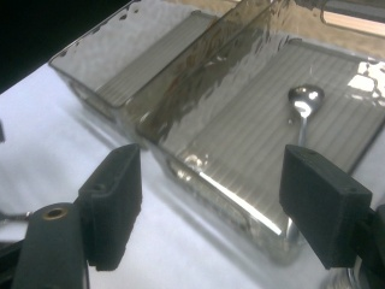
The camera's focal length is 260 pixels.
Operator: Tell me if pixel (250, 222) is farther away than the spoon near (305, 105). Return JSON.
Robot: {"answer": false}
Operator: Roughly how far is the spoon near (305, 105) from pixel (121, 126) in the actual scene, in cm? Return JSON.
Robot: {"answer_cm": 20.1}
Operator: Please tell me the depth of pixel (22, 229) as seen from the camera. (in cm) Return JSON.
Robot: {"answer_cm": 27.5}
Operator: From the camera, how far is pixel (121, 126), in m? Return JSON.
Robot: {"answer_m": 0.280}
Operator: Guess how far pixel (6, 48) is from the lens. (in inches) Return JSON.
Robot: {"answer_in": 18.1}
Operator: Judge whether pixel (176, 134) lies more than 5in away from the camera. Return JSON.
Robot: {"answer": true}
